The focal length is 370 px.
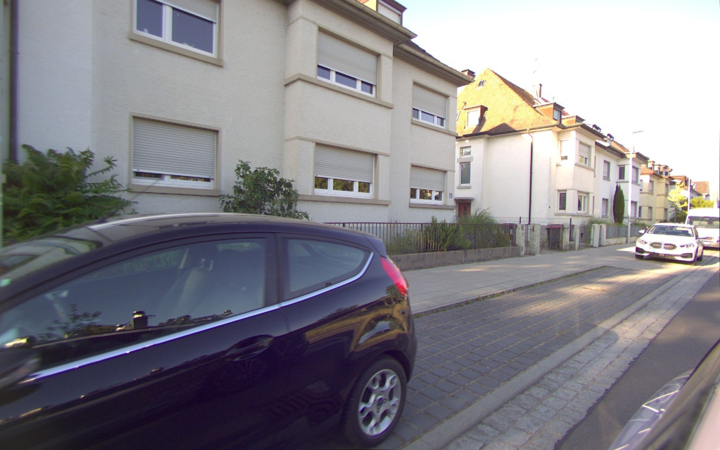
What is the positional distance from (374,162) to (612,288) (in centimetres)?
698

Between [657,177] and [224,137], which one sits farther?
[657,177]

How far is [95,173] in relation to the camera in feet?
23.7

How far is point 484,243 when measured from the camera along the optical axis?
1231cm

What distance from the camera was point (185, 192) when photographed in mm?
8495

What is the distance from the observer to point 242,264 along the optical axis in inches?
128

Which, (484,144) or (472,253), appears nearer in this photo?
(472,253)

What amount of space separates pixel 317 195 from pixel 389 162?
12.8 feet

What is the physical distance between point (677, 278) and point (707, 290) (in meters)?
1.75

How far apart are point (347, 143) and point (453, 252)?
4.26m

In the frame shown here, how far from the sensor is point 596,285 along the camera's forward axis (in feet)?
27.5

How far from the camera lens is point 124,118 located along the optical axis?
7.65 m

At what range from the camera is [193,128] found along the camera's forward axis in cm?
873

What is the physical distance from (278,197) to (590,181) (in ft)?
75.9

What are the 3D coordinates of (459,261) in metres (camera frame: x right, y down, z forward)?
(3.02, 1.15, 10.80)

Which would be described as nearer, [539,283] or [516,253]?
[539,283]

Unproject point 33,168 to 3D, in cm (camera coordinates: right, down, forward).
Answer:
(-535, -83, 619)

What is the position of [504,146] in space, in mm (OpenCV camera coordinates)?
(10071, -4828, 25116)

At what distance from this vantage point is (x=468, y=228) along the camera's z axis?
13300mm

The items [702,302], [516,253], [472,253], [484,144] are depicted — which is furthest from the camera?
[484,144]

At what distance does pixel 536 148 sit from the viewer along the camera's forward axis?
2356 cm

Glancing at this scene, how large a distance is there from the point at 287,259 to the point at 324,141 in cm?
750

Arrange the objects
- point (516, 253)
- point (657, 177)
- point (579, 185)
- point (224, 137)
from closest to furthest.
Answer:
point (224, 137), point (516, 253), point (579, 185), point (657, 177)
